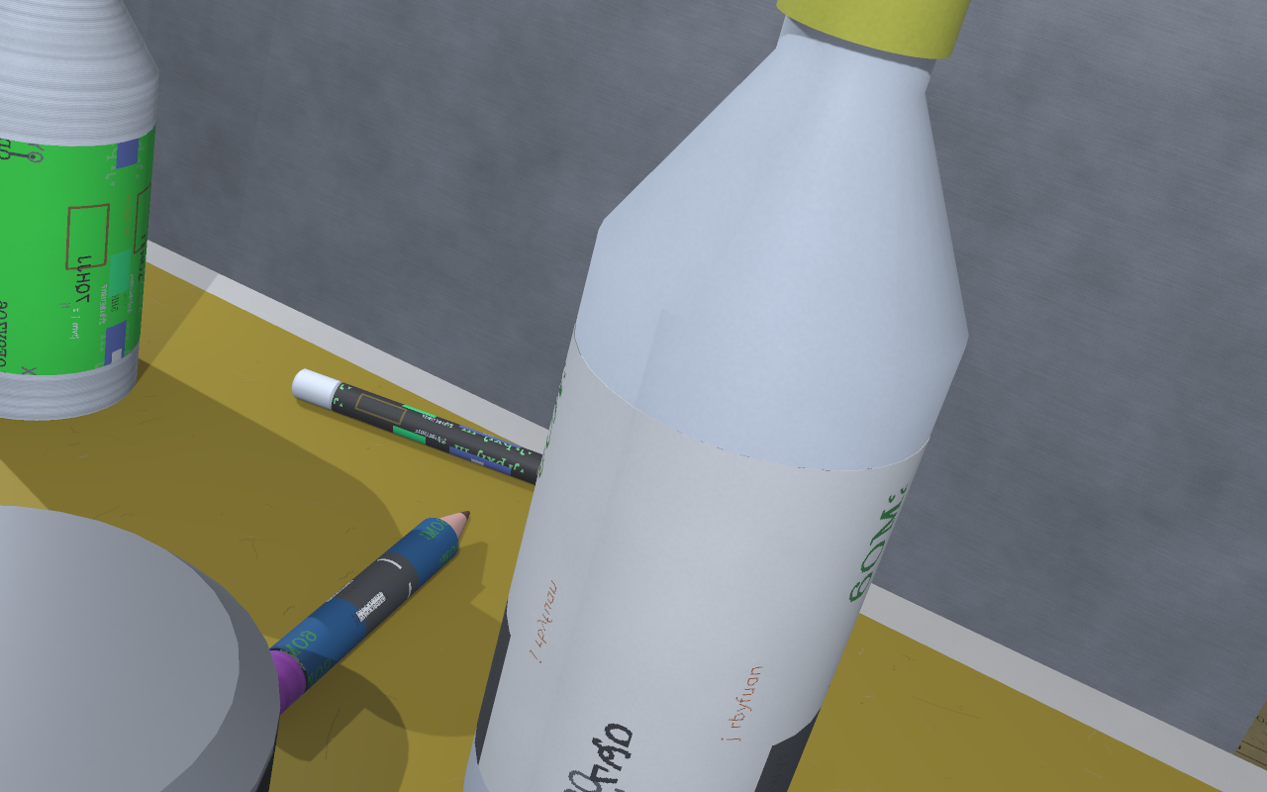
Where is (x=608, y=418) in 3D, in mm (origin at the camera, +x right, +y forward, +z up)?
(-4, 225, -4)

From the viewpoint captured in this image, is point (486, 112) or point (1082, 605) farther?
point (486, 112)

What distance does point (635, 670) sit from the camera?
237mm

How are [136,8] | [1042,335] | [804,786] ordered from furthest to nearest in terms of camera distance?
[136,8] → [1042,335] → [804,786]

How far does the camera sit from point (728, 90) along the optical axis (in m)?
0.73

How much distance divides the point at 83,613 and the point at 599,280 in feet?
0.40

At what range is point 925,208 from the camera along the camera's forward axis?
0.21 meters

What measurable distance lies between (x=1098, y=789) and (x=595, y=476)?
19.5 cm

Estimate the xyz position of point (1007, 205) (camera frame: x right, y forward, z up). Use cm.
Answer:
(19.6, 68.3, 10.0)

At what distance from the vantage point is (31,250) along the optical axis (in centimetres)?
34.8

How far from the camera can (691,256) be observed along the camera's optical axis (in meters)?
0.21

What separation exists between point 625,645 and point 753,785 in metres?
0.04

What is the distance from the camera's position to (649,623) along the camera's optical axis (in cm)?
23.2

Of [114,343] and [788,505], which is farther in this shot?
[114,343]

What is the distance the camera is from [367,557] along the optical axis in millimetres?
355

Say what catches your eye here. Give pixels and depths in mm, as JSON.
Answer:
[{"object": "marker", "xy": [363, 605], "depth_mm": 319}]

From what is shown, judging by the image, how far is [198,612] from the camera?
12.2 cm

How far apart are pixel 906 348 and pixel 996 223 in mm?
506
